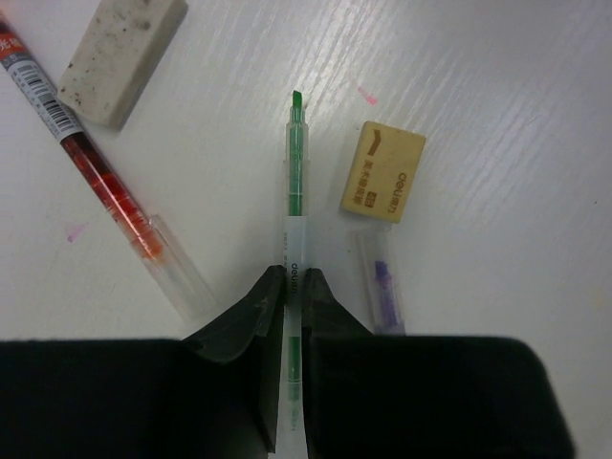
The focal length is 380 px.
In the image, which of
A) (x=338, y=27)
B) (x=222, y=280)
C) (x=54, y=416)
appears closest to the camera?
(x=54, y=416)

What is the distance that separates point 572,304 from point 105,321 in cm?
19.4

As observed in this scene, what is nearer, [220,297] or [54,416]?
[54,416]

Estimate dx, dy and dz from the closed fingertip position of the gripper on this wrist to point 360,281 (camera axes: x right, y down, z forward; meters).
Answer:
(0.027, 0.003, 0.001)

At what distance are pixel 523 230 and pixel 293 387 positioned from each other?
0.374 ft

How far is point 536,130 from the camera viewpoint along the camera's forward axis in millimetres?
137

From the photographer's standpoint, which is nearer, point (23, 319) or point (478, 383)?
point (478, 383)

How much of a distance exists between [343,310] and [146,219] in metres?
0.092

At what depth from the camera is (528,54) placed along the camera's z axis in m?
0.132

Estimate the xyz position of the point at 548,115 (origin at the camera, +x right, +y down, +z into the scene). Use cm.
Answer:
(8.8, -4.4, 13.6)

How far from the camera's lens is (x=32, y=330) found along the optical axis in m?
0.159

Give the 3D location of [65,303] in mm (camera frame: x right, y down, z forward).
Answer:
(-103, 29, 156)

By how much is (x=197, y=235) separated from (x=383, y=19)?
10.6 centimetres

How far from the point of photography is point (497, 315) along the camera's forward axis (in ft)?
0.498

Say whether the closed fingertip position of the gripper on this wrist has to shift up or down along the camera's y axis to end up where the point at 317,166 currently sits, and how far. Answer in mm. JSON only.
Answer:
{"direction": "up", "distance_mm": 42}

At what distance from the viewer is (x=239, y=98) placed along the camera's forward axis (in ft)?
0.451

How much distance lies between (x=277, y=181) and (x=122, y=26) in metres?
0.073

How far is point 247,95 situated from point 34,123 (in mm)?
83

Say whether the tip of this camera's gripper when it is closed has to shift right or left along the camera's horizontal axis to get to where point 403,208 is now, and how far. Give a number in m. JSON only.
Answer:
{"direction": "right", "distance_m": 0.040}

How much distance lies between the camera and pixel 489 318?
0.152 m

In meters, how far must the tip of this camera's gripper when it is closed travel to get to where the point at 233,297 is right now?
0.027

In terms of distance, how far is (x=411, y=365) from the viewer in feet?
0.108

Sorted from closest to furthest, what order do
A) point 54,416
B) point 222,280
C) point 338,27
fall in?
point 54,416, point 338,27, point 222,280

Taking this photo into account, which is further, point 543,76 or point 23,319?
point 23,319

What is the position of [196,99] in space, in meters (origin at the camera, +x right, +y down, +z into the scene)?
(-0.042, -0.050, 0.138)

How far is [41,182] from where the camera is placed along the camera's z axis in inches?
5.74

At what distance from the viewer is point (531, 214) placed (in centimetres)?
14.3
